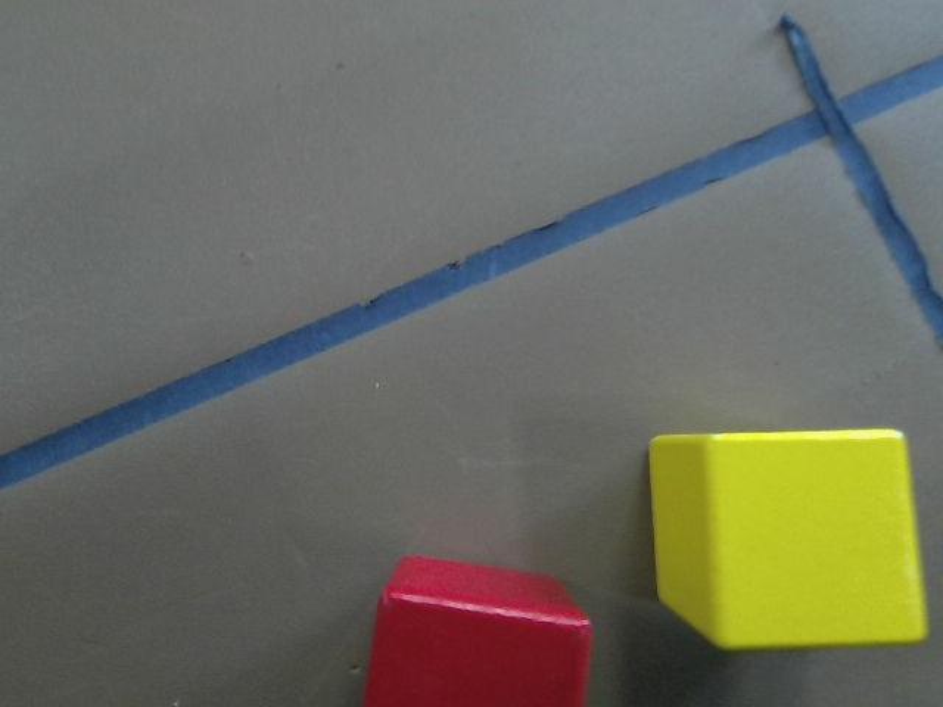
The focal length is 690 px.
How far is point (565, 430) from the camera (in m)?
0.21
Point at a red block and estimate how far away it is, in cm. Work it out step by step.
Position in the image: (479, 635)
Edge pixels: (373, 631), (590, 631)
Size in pixels = 590 − 373 = 217 px
Real size ≈ 4.9 cm
Distance = focal length × real size / size in pixels = 690 × 4.9 / 217 = 15.6 cm
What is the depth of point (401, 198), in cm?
22.0
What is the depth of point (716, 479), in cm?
16.0
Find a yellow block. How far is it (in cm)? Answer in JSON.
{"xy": [789, 538], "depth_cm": 15.8}
